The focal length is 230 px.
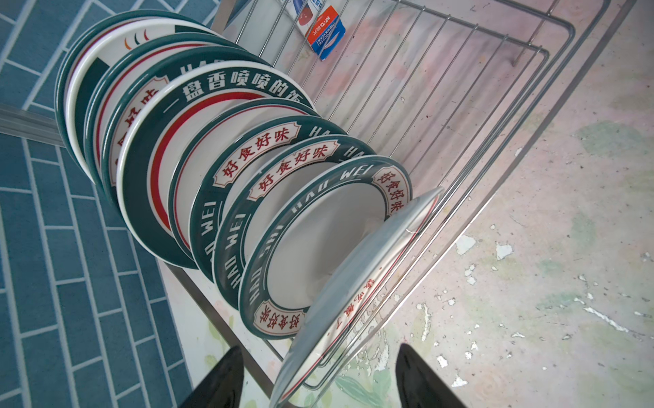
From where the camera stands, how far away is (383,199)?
201 millimetres

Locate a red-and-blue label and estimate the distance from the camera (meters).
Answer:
(326, 33), 0.305 meters

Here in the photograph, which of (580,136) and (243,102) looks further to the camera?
(580,136)

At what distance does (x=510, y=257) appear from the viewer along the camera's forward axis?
9.32 inches

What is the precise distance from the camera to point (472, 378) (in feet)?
0.813

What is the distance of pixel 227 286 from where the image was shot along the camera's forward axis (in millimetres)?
168

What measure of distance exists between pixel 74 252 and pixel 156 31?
40.3 centimetres

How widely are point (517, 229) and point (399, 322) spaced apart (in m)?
0.156

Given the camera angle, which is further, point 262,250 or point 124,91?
point 124,91

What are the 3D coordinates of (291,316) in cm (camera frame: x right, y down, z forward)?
(-2.3, 7.6, 20.0)

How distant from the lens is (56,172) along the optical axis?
1.396 ft

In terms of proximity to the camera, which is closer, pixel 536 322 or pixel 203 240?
pixel 203 240

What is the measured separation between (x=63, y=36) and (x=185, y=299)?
0.417 meters

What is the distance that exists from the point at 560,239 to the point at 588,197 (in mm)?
42

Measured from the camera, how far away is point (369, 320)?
286 millimetres

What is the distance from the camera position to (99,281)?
406 mm

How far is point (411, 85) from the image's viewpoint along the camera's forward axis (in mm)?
276

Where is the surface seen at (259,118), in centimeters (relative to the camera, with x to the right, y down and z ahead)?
(-4.6, -7.6, 17.9)
